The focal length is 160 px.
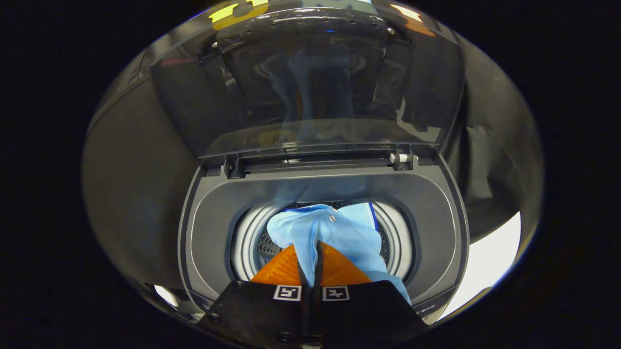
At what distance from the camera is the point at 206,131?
0.170m

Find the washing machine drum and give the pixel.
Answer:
[253,232]

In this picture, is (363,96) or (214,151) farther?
(214,151)

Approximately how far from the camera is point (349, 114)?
0.538 ft

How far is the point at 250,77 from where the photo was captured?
0.115m

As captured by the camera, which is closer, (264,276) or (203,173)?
(264,276)

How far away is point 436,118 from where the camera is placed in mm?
147

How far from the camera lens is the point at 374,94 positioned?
136 millimetres

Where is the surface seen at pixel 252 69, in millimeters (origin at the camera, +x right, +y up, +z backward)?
(-60, 124, -106)

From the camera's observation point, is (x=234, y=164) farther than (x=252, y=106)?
Yes

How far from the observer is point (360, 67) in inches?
4.20

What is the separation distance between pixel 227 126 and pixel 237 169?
7.6 cm

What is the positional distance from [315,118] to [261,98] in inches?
2.66

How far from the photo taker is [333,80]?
12.4 cm

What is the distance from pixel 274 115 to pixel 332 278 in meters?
0.187

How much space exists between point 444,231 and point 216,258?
0.319m

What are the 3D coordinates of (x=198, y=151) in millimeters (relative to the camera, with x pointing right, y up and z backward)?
(-183, 53, -198)

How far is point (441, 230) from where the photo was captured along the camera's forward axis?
0.144 m
